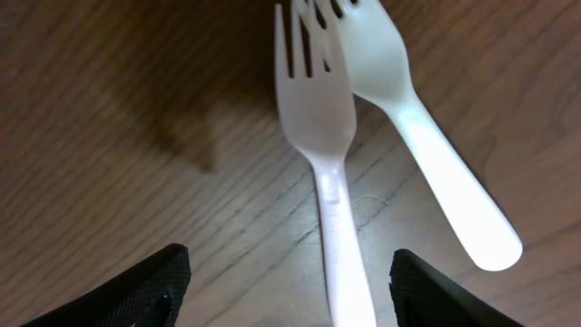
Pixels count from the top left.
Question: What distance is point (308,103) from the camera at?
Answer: 10.9cm

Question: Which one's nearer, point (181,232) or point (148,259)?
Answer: Point (148,259)

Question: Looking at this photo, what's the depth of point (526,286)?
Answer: 14.9cm

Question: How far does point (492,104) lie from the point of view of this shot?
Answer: 11.6cm

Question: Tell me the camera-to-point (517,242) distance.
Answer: 13.8cm

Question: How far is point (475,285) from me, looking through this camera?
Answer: 14.8cm

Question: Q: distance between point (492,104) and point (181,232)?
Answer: 14.0cm

